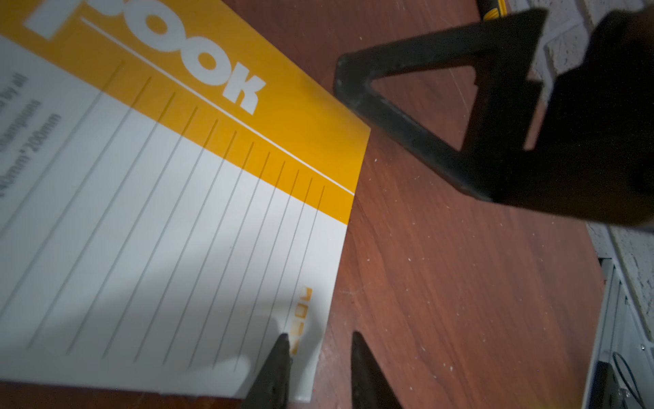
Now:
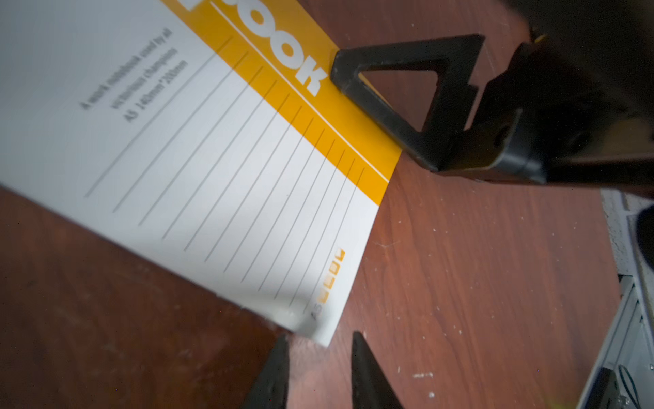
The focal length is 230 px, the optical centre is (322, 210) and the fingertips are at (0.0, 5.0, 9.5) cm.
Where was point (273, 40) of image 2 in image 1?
[184, 52]
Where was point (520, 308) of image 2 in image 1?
[511, 322]
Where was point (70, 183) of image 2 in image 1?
out of view
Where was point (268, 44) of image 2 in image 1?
[178, 59]
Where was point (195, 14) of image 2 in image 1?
[59, 43]
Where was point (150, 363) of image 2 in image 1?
out of view
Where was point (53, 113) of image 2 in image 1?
out of view
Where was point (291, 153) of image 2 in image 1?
[229, 195]
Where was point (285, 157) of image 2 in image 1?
[222, 202]
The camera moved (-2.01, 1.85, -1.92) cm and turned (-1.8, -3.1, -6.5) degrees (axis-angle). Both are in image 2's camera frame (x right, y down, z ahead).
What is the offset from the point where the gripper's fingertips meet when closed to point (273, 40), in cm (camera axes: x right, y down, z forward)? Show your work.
Same point in image 1: (184, 52)
Lens distortion: small
With the camera's turn undone = (184, 52) rotated by (1.8, 3.1, 6.5) degrees = (216, 32)
Disparity in x = 216 - 273 = -57 px
Pixels from centre = 216 - 322 = -106 px
Depth = (focal length * move right - pixels from centre * move ahead) / disparity = (230 * (-2.01) - (-106) * (-1.92)) / (-57) = (-462.3 - 203.52) / (-57) = -665.82 / (-57) = 11.7 cm
Right of the camera ≈ -2.5 cm
Down from the camera ≈ -8.1 cm
Offset = (right, down, depth) - fingertips = (-2.5, -8.1, 11.7) - (0.0, 5.0, 9.5) = (-2.5, -13.1, 2.2) cm
Between the fingers? no
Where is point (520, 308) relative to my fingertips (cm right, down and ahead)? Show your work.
Same point in image 1: (511, 322)
Lens distortion: small
With the camera's turn undone = (511, 322) rotated by (1.8, 3.1, 6.5) degrees = (515, 340)
Disparity in y = 340 - 308 = 32 px
Pixels from centre = 340 - 210 = 130 px
Depth = (focal length * move down - pixels from centre * move ahead) / disparity = (230 * 1.85 - 130 * (-1.92)) / 32 = (425.5 - (-249.6)) / 32 = 675.1 / 32 = 21.1 cm
Right of the camera ≈ 18.3 cm
Down from the camera ≈ 8.4 cm
Offset = (right, down, depth) - fingertips = (18.3, 8.4, 21.1) - (0.0, 5.0, 9.5) = (18.3, 3.4, 11.6) cm
Between the fingers? no
